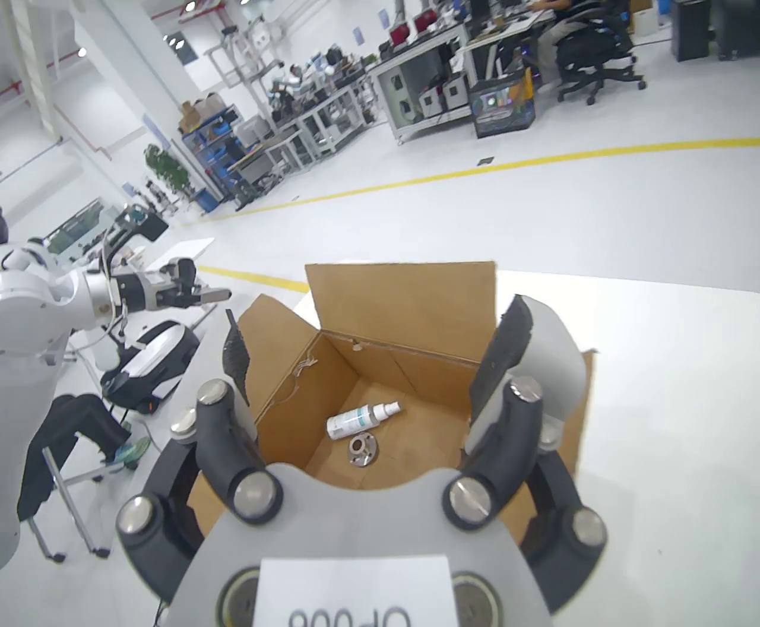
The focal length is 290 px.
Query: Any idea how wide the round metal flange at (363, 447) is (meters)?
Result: About 0.049 metres.
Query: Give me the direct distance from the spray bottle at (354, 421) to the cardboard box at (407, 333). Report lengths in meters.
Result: 0.219 metres
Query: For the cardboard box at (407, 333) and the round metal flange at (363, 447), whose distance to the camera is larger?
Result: The round metal flange is farther.
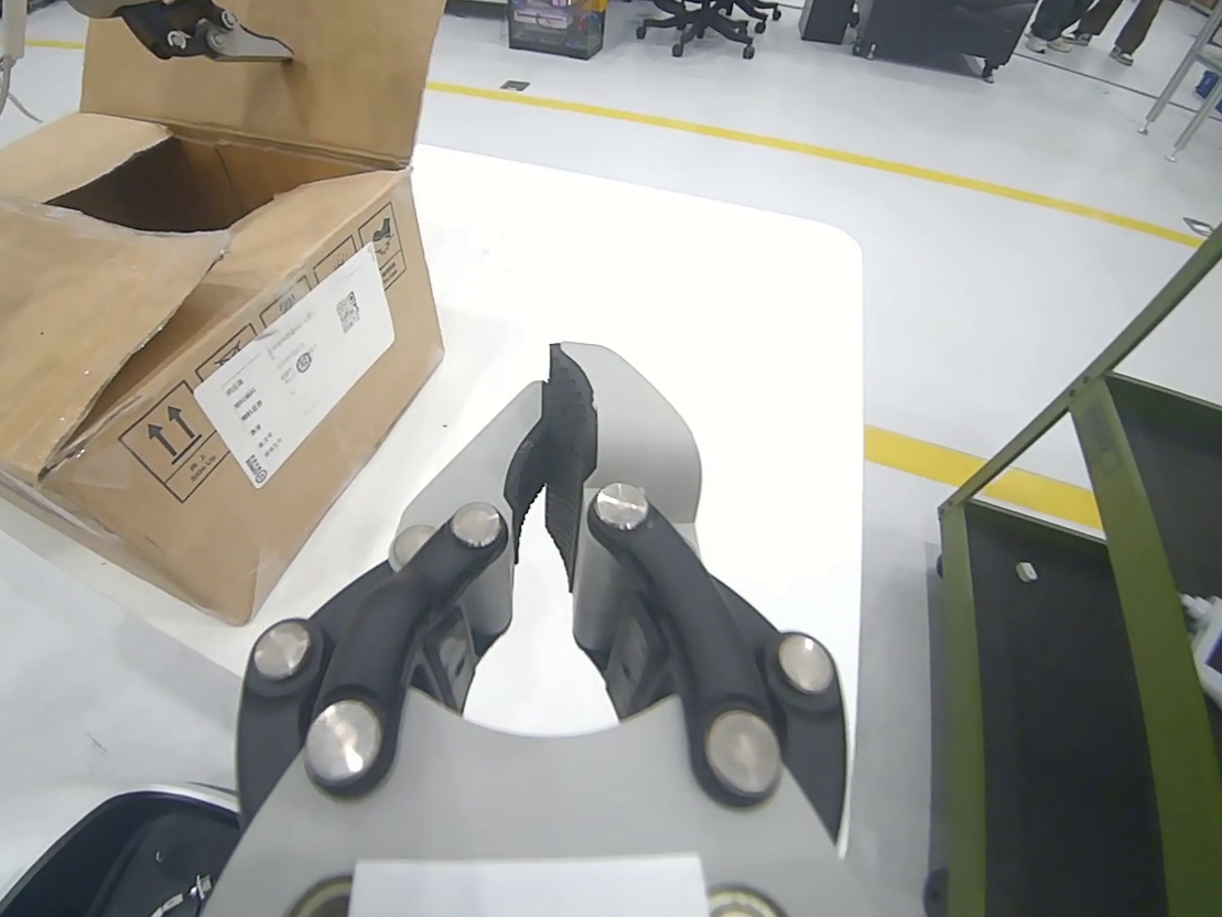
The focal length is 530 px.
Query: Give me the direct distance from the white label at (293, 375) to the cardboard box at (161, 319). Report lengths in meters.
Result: 0.077 metres
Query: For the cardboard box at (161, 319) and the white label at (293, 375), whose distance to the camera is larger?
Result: The white label is farther.
